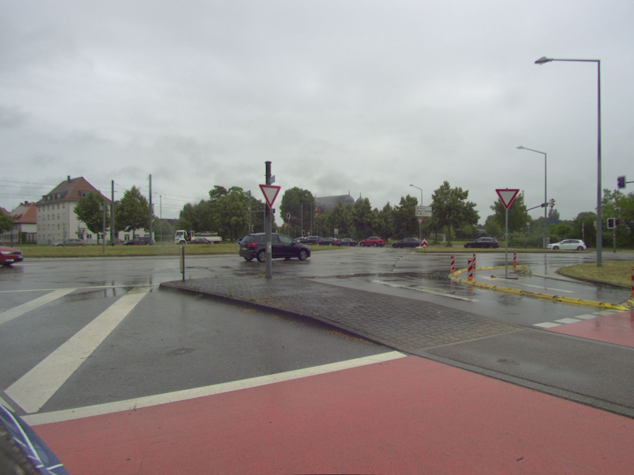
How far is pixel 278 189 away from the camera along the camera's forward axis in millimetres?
12893

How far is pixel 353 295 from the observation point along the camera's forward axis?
866 centimetres

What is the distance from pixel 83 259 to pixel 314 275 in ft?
54.0

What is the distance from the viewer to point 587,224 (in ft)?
179

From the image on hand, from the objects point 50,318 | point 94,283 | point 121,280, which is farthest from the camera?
point 121,280

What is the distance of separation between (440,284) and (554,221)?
29.6m

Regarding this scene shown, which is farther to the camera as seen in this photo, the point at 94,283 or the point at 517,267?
the point at 517,267

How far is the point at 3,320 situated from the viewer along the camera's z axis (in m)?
7.61

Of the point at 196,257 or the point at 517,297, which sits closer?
the point at 517,297

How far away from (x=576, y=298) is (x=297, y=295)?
6.24 metres

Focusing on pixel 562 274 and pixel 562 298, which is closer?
pixel 562 298

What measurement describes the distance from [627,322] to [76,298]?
13482 mm

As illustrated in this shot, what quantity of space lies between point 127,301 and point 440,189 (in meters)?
59.2

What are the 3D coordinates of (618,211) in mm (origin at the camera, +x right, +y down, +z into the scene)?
(40794, -3420, 51545)

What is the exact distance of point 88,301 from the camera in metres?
9.68

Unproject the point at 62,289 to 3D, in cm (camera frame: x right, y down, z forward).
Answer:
(-748, 149, 1204)

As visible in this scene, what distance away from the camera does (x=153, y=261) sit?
2415 centimetres

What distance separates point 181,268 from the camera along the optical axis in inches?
466

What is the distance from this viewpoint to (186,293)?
997cm

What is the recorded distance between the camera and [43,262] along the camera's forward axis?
2322cm

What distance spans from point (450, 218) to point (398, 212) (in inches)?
508

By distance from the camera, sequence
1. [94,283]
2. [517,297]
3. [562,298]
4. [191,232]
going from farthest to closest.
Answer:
[191,232], [94,283], [517,297], [562,298]

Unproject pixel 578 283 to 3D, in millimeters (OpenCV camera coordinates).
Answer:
(8689, 1482, 12734)
